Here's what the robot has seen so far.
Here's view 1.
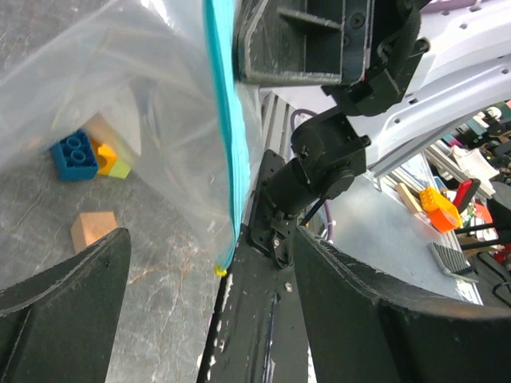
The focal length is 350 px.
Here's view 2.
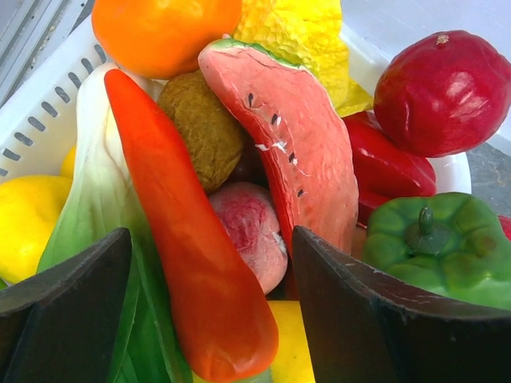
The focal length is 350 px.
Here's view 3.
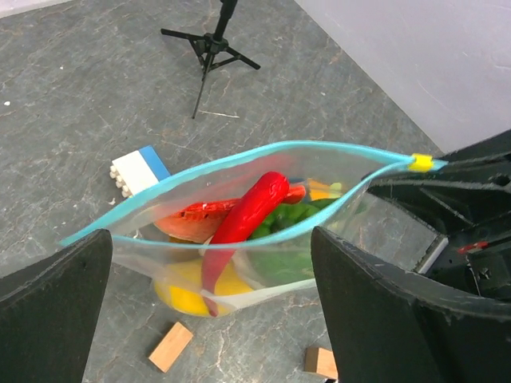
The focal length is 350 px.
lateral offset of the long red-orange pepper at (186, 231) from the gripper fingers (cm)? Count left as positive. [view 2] +1.0
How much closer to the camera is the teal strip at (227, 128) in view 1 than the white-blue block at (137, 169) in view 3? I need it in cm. 34.1
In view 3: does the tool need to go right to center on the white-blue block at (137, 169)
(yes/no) no
